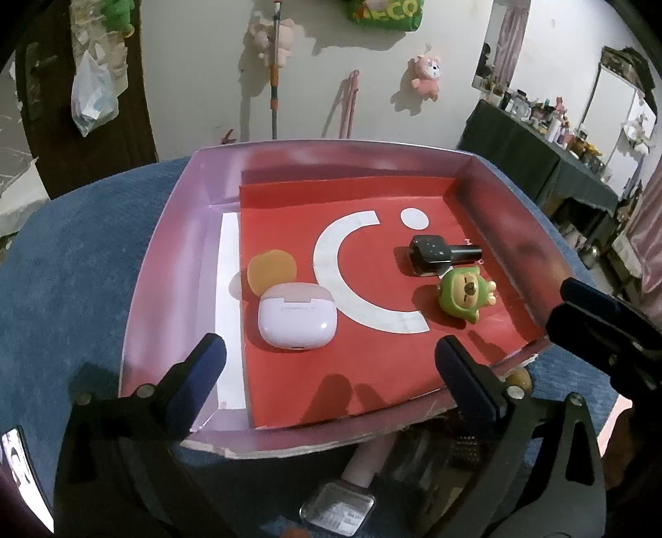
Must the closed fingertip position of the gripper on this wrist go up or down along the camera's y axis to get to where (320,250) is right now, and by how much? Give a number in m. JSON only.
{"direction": "up", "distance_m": 0.047}

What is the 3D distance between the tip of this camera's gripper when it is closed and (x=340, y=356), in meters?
0.045

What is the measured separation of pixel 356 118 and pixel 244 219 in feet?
3.999

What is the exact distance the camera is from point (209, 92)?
3.093 ft

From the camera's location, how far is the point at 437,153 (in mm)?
254

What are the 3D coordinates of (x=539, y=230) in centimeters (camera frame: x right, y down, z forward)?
(20.7, -3.3, 18.5)

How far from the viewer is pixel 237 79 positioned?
927 millimetres

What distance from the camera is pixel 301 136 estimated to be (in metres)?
1.238

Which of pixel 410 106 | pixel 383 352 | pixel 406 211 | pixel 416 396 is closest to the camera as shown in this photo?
pixel 416 396

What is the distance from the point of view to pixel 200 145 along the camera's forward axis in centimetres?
116.3

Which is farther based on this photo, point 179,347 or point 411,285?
point 411,285

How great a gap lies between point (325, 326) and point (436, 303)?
0.338 feet

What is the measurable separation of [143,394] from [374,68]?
1.388m

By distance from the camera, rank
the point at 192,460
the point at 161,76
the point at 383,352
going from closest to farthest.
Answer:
the point at 192,460 → the point at 383,352 → the point at 161,76

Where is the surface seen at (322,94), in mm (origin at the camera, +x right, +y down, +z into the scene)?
(-32, -840, 1063)

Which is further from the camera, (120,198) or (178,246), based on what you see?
(120,198)

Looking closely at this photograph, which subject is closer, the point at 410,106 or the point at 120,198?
the point at 120,198

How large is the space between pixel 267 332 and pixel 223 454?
3.17 inches

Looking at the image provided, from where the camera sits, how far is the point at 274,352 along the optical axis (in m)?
0.161

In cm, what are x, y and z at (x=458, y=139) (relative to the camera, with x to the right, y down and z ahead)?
(82.0, -78.7, 132.8)

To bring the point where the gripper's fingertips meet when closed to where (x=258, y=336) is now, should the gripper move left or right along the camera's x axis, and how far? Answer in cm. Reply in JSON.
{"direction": "left", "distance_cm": 4.8}

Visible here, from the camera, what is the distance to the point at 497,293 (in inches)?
8.28

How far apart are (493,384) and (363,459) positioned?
8.9 cm

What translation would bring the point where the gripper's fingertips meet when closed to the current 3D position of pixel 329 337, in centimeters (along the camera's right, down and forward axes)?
(0.1, 1.2, 2.7)

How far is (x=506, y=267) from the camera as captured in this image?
231 mm

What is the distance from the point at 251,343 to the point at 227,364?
0.90 inches

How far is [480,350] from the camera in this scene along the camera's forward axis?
0.172m
